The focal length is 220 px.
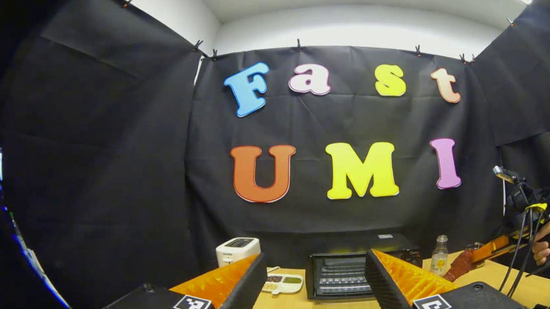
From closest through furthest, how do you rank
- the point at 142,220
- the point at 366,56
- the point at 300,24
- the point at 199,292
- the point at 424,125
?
the point at 199,292, the point at 142,220, the point at 424,125, the point at 366,56, the point at 300,24

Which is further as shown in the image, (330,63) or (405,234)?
(330,63)

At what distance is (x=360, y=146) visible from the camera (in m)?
0.917

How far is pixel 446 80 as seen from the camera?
2.855 feet

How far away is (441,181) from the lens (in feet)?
2.433

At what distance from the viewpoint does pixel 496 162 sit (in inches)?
25.45

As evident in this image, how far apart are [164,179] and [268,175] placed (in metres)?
0.472

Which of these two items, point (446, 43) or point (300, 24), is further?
point (300, 24)

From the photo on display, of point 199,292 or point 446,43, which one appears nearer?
point 199,292

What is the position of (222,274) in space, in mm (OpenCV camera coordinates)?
(-36, 81, 106)

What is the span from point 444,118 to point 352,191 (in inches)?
26.90

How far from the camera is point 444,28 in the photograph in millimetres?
1200

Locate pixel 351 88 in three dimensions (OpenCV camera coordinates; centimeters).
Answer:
(38.7, -39.9, 100.7)

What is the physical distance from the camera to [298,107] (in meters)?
1.033

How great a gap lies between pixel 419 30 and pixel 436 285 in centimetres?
232.8

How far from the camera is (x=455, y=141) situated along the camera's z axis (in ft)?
2.494

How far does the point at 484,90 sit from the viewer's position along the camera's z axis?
718 millimetres

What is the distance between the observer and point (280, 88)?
108.3 cm

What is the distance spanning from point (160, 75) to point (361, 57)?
3.591 feet

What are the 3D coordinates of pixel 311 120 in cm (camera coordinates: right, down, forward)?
(17.2, -18.9, 100.2)

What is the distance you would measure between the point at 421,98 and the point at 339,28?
1212mm

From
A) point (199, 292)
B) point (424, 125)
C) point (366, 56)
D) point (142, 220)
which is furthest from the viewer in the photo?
point (366, 56)

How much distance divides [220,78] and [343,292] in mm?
1268
